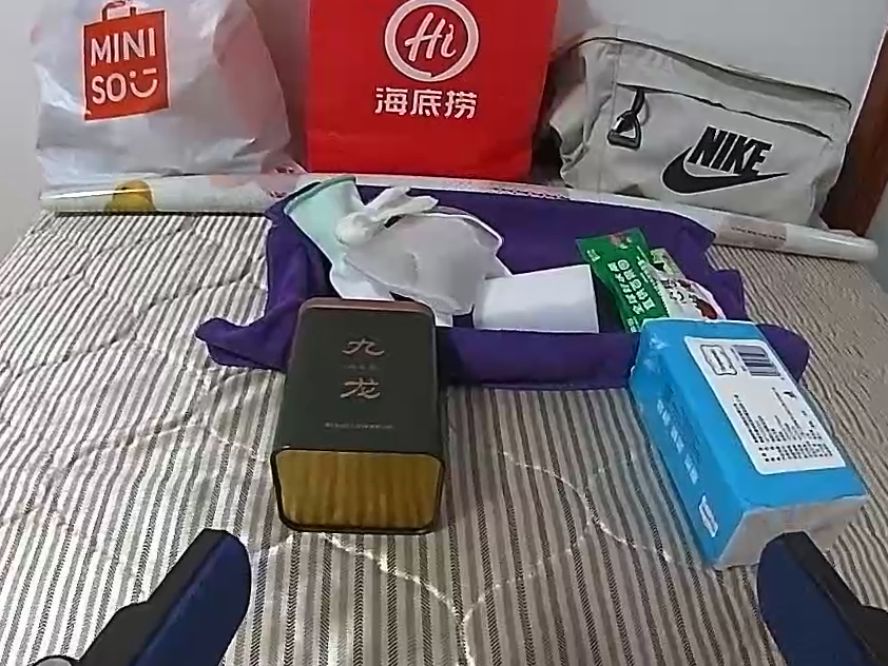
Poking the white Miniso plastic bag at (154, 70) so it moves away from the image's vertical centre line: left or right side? right
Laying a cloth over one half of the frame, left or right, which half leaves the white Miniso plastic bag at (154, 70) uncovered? right
